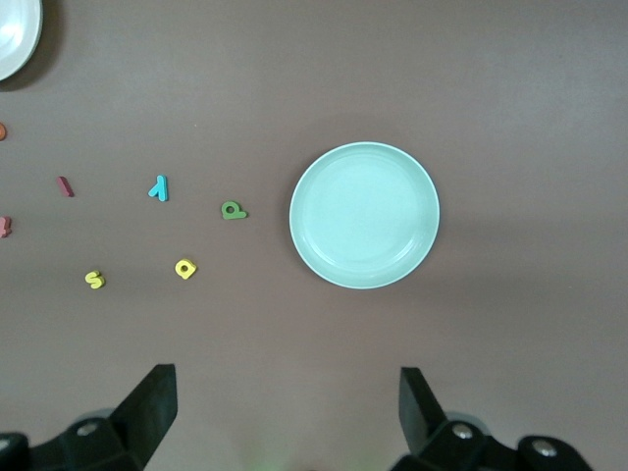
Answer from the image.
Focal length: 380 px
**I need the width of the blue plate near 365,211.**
about 19.7 centimetres

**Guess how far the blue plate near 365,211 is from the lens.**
about 52.1 centimetres

